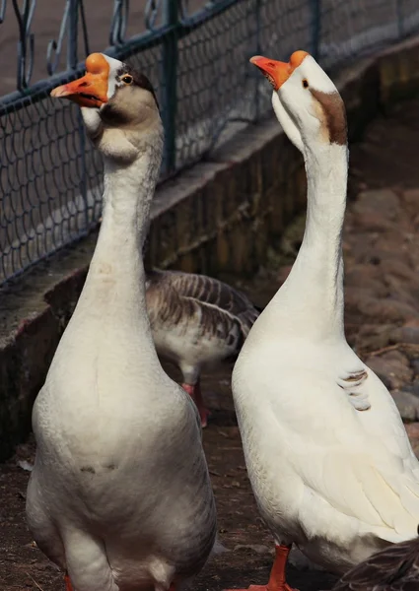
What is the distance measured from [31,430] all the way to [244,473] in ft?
3.41

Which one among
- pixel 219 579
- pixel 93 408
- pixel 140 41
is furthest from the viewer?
pixel 140 41

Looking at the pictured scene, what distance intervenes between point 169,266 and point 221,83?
94.9 inches

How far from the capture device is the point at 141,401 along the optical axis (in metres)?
5.93

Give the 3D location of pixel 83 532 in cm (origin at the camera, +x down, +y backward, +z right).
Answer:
(75, -625, -40)

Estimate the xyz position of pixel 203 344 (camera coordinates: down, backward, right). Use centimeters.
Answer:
(25, -992, -3)

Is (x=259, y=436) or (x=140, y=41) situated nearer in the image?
(x=259, y=436)

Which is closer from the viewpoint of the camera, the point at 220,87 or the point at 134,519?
the point at 134,519

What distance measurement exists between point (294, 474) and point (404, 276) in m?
7.22

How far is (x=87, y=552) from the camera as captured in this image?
20.6ft

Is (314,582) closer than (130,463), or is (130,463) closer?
(130,463)

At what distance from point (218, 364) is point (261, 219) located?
4200 millimetres

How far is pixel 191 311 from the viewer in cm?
993

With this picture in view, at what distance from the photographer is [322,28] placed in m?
17.1

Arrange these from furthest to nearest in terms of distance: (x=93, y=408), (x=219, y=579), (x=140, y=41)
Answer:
(x=140, y=41) > (x=219, y=579) > (x=93, y=408)

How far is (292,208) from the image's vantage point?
15.3m

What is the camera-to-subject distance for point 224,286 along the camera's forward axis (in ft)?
33.8

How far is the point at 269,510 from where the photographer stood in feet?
22.1

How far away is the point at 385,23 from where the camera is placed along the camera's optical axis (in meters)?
19.9

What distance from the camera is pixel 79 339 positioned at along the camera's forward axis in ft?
19.8

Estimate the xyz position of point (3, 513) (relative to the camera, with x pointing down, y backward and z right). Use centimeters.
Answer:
(92, -825, -87)

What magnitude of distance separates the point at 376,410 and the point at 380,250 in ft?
25.2

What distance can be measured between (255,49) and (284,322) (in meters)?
7.88
